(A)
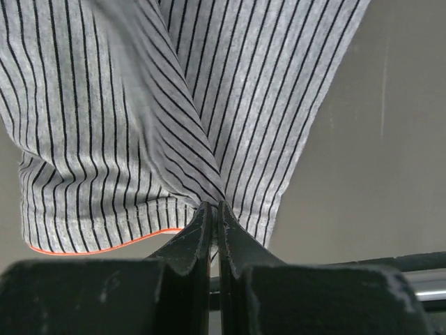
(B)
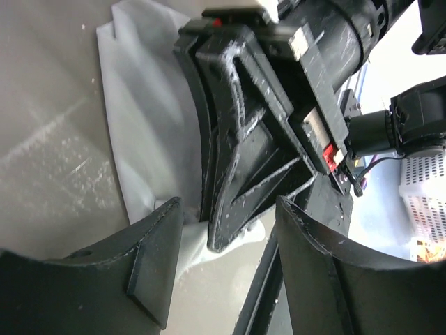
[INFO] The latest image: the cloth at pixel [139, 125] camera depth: 0.16 meters.
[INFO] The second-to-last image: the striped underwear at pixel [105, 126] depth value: 0.15 meters.
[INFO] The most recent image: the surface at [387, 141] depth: 0.37 meters.
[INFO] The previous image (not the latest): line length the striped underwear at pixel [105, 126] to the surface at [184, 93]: 0.05 meters.
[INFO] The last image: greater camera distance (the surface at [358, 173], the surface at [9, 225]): The surface at [358, 173].
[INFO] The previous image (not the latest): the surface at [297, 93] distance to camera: 0.15 meters.
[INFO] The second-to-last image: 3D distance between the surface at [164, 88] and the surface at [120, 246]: 0.10 meters.
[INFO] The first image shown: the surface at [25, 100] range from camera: 0.15 meters.
